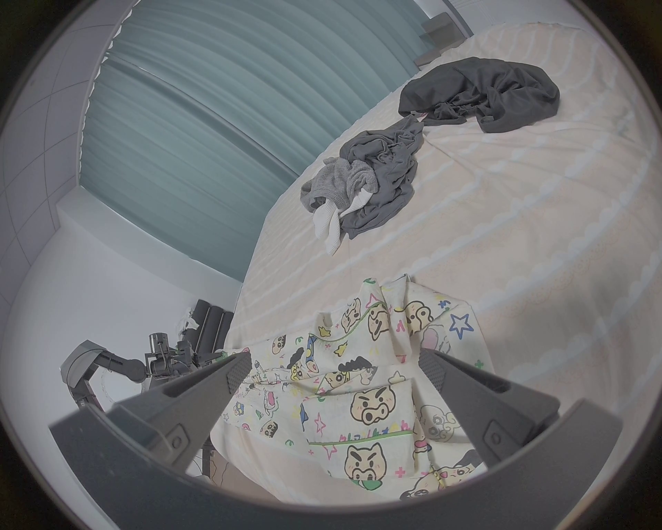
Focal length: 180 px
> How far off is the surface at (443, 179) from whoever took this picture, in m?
Approximately 0.246 metres.
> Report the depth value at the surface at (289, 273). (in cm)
About 50.3 centimetres.
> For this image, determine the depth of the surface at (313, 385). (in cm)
I'd say 23.5 centimetres.
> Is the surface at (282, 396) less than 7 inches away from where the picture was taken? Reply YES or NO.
NO
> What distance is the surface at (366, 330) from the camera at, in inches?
7.5 inches, roughly.
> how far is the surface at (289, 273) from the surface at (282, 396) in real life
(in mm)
320 millimetres
